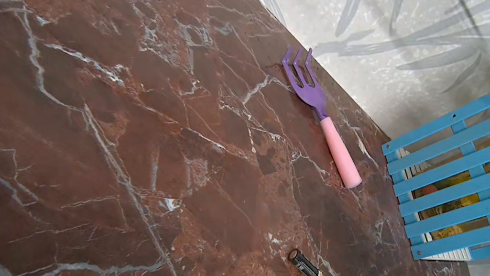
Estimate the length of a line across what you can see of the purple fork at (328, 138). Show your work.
Real size ≈ 20.9 cm
Endpoints: (296, 55), (347, 187)
Apparent size = √((347 − 296)² + (187 − 55)²) = 142 px
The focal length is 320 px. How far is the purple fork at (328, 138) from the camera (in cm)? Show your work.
Distance = focal length × real size ÷ apparent size = 320 × 20.9 ÷ 142 = 47.1 cm
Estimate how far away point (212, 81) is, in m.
0.348
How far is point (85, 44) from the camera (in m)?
0.253
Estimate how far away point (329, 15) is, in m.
0.549
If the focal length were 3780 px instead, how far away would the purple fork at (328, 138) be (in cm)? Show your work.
Distance = focal length × real size ÷ apparent size = 3780 × 20.9 ÷ 142 = 556.4 cm
